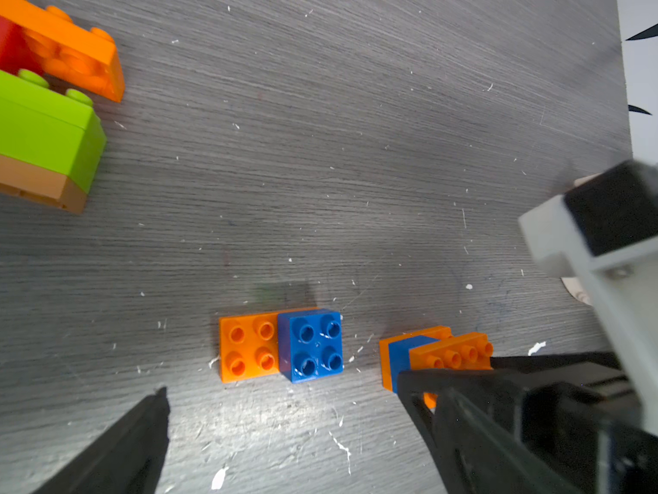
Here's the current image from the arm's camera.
As far as I can tell, the blue brick at <308, 329> is 152 mm from the camera.
The physical width of the blue brick at <308, 329> comes out to 35 mm.
Measured in 3D, the distance from the blue brick at <308, 329> to the orange brick at <76, 52> is 156 mm.
The estimated depth of the orange brick at <76, 52> from the camera is 120 mm.
